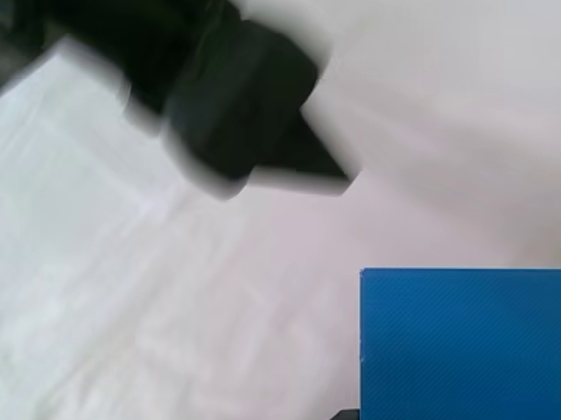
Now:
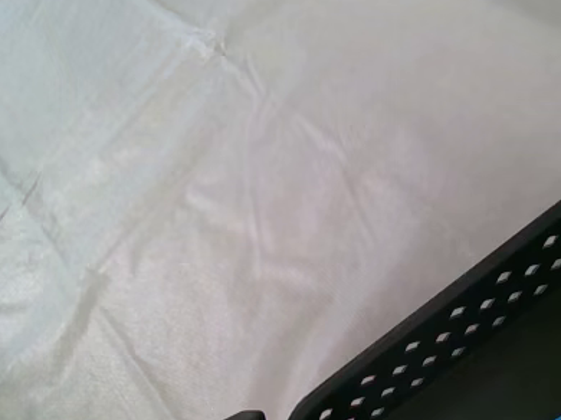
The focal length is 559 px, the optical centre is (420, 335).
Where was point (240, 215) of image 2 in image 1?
[183, 355]
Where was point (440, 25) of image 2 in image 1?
[355, 208]
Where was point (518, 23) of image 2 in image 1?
[414, 211]
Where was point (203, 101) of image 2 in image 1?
[155, 257]
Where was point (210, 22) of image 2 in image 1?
[166, 193]
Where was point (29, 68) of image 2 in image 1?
out of view
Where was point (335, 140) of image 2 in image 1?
[268, 295]
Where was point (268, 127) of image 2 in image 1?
[211, 282]
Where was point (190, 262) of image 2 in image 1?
[135, 396]
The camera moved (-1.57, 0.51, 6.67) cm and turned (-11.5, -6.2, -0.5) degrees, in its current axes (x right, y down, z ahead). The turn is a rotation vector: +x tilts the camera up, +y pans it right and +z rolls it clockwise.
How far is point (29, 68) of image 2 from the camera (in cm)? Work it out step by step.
Same point in image 1: out of view, so can't triangulate
Depth ~ 44.5 cm
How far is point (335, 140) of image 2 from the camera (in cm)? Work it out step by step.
Same point in image 1: (268, 295)
Lens distortion: small
With the camera's turn undone = (268, 295) rotated by (11.5, 6.2, 0.5) degrees = (328, 180)
Shift in y = 180 - 140 = 40 px
Pixels from centre = 180 - 335 = -155 px
Depth = (focal length * move down - pixels from centre * move ahead) / shift = (559 * 0.51 - (-155) * 6.67) / 40 = (285.09 - (-1033.85)) / 40 = 1318.94 / 40 = 33.0 cm
